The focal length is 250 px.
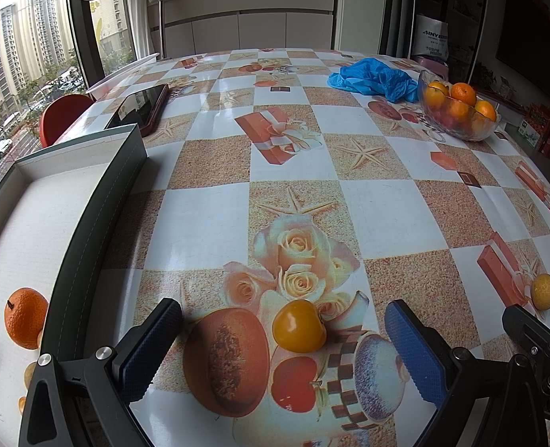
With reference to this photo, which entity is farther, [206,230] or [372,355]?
[206,230]

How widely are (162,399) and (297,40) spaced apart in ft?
5.49

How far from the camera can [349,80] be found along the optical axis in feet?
0.93

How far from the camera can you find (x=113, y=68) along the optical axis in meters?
1.07

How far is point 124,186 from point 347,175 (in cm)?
16.9

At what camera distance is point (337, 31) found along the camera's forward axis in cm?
111.0

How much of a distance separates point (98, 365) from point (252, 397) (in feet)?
0.21

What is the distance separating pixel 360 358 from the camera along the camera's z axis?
9.6cm

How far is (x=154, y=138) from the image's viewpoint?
8.70 inches

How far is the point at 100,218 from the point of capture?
0.13 meters

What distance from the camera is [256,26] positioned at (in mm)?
1130

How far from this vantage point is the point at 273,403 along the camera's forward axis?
85mm

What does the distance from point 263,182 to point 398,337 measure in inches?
5.04

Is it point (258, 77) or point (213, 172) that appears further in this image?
point (258, 77)

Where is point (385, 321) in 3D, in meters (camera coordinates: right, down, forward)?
(0.054, 0.048, 0.104)

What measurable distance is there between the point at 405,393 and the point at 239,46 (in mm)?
1675

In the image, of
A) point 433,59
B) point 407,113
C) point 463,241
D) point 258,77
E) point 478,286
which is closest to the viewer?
point 478,286

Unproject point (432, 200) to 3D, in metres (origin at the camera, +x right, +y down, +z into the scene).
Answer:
(0.119, -0.018, 0.159)

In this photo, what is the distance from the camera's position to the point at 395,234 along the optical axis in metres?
0.14

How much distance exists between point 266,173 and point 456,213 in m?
0.15

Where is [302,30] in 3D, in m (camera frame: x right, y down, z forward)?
(0.156, -1.185, 1.155)

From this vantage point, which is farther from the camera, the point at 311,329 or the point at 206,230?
the point at 206,230

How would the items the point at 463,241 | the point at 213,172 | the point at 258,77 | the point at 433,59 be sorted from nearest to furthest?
the point at 463,241 < the point at 213,172 < the point at 258,77 < the point at 433,59
